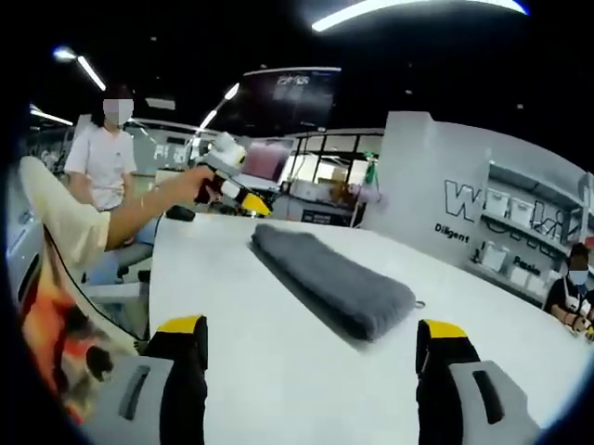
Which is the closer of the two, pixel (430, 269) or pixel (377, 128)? pixel (430, 269)
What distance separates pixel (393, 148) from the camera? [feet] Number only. 8.5
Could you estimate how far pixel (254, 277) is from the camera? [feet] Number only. 1.0
